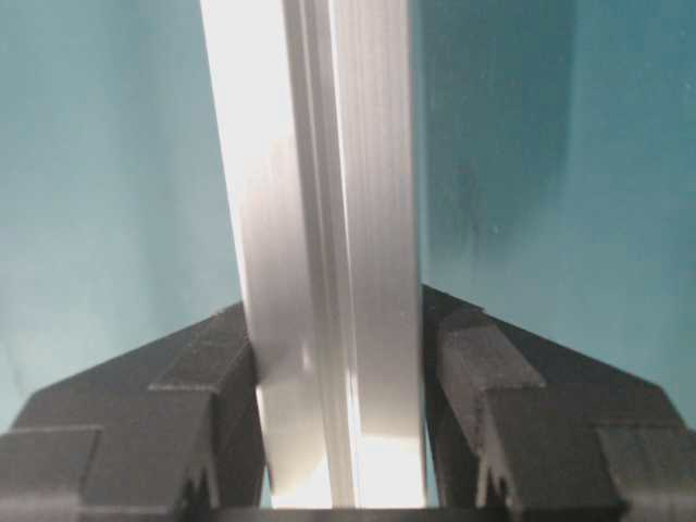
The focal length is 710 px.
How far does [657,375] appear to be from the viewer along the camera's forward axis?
0.301 metres

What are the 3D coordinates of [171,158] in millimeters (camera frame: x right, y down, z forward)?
(-68, -45, 279)

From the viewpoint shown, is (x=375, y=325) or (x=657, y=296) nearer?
(x=375, y=325)

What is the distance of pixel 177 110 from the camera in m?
0.270

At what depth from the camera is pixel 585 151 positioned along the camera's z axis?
0.879 feet

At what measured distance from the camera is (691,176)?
0.865 ft

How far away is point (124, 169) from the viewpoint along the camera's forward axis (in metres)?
0.282

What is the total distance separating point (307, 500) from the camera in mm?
130

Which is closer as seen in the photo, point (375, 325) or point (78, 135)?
point (375, 325)

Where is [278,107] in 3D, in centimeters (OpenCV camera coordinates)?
(-0.9, -2.4, 10.3)

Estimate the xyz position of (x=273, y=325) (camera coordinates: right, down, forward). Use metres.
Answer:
(-0.011, 0.009, 0.116)

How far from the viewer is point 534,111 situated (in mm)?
263

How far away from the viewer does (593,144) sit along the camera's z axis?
26.6 cm

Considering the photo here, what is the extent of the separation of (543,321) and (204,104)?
0.163m

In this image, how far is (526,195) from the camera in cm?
27.7

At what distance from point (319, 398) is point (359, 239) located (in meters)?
0.029

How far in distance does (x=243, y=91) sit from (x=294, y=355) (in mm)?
43

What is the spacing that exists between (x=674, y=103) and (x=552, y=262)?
74mm

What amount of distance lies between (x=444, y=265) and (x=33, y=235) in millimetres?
172

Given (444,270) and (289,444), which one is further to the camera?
(444,270)

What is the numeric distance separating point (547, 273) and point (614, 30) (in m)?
0.095
